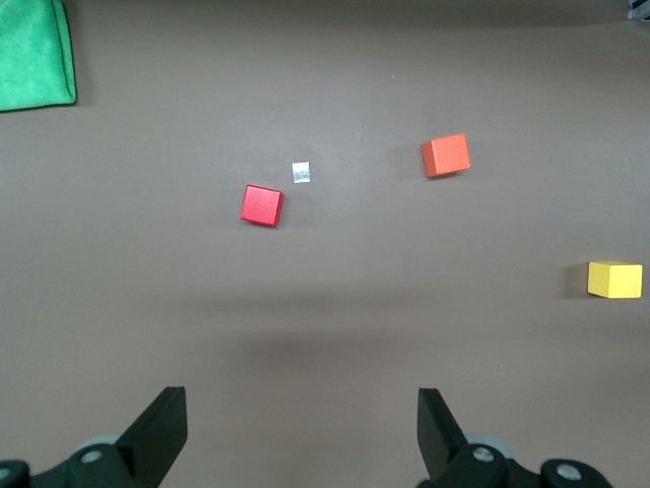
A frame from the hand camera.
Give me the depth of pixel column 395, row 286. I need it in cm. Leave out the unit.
61.0
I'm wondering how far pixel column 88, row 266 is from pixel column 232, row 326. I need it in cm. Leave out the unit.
23.1
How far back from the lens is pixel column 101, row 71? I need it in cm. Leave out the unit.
56.2
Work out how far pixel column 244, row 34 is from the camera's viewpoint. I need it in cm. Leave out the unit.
56.7
